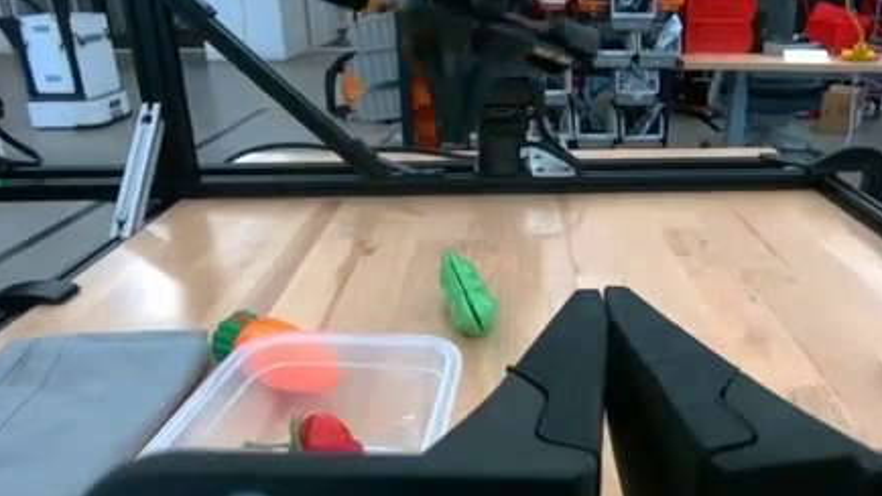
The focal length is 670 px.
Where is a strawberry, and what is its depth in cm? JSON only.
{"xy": [318, 431], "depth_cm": 32.3}
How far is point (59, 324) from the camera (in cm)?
46.0
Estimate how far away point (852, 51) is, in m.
2.08
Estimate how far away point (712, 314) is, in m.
0.47
